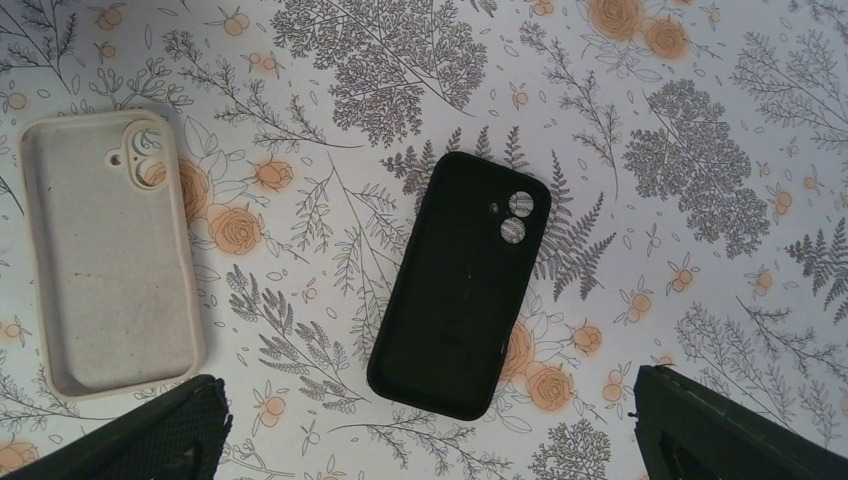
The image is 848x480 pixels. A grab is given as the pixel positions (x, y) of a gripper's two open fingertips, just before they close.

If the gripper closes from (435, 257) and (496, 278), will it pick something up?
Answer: No

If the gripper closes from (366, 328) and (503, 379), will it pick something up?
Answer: Yes

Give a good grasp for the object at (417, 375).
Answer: [[390, 261], [527, 306]]

